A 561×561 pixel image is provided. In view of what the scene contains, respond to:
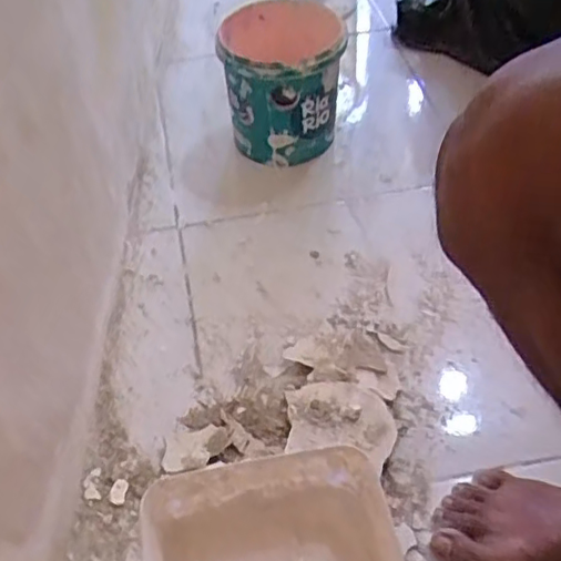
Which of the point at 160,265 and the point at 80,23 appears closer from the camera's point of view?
the point at 80,23

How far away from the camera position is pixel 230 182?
0.901 meters

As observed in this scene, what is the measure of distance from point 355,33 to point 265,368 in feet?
2.735

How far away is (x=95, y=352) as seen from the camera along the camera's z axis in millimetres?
686

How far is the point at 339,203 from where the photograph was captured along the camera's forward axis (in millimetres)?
892

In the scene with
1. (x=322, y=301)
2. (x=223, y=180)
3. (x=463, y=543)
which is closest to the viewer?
(x=463, y=543)

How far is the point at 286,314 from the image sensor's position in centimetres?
76.1

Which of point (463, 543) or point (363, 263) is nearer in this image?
point (463, 543)

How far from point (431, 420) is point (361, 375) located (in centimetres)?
8.2

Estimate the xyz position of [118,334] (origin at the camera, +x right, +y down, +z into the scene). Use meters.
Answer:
(-0.184, 0.061, 0.745)

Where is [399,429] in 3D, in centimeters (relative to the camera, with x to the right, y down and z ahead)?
(11.8, 14.7, 65.4)

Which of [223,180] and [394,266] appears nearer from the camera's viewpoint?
[394,266]

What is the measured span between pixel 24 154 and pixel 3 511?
0.272 metres

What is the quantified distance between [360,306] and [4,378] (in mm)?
413

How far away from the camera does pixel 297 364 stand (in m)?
0.697

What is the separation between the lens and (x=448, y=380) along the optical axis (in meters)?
0.694

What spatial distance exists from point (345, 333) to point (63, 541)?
35.2cm

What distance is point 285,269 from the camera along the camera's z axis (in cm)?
81.0

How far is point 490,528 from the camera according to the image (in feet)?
1.853

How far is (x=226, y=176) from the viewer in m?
0.908

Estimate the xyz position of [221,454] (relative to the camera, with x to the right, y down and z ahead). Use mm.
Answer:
(-58, 170, 641)

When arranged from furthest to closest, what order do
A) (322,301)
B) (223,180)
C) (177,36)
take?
(177,36) → (223,180) → (322,301)

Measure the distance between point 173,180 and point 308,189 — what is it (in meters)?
0.190
